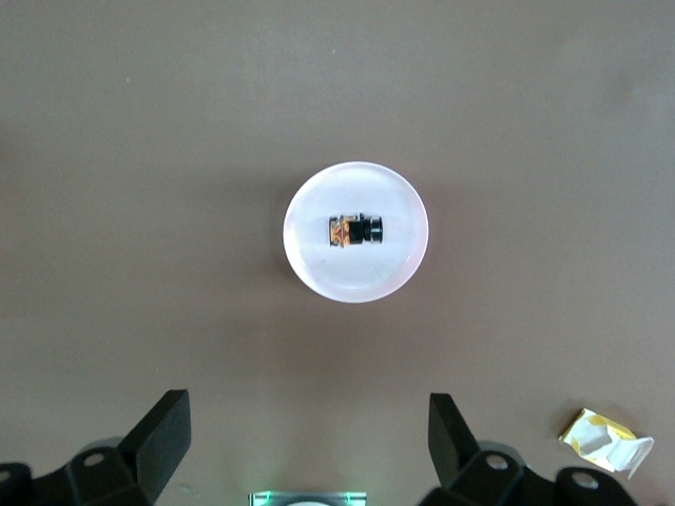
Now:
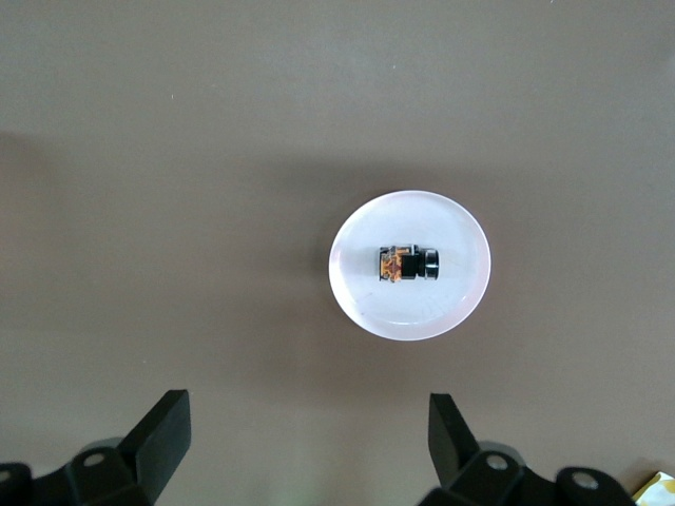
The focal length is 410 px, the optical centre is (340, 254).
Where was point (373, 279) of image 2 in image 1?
[325, 247]
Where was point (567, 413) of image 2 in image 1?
[505, 362]
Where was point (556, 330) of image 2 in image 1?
[490, 286]
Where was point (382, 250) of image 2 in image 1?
[331, 219]
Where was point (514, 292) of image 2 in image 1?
[451, 253]
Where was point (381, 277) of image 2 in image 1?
[331, 244]
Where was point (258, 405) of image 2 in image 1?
[223, 376]
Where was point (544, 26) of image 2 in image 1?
[461, 15]
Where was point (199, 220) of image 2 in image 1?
[158, 198]
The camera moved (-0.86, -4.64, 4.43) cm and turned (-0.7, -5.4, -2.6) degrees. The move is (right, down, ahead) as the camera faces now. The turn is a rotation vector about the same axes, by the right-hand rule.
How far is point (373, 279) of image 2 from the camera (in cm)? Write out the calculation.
Same point in image 1: (325, 247)
Lens distortion: small
Corrected for the turn = (325, 247) rotated by (0.7, 5.4, 2.6) degrees = (364, 242)
Disparity in y = 242 - 279 = -37 px
Pixels from centre = 242 - 254 = -12 px
Depth = (focal length × move down - pixels from centre × move ahead) / disparity = (410 × (-4.64) - (-12) × 4.43) / (-37) = (-1902.4 - (-53.16)) / (-37) = -1849.24 / (-37) = 50.0 cm
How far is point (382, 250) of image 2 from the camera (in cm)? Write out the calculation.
Same point in image 1: (331, 219)
Lens distortion: small
Corrected for the turn = (331, 219) rotated by (0.7, 5.4, 2.6) degrees = (371, 214)
Disparity in y = 214 - 250 = -36 px
Pixels from centre = 214 - 254 = -40 px
Depth = (focal length × move down - pixels from centre × move ahead) / disparity = (410 × (-4.64) - (-40) × 4.43) / (-36) = (-1902.4 - (-177.2)) / (-36) = -1725.2 / (-36) = 47.9 cm
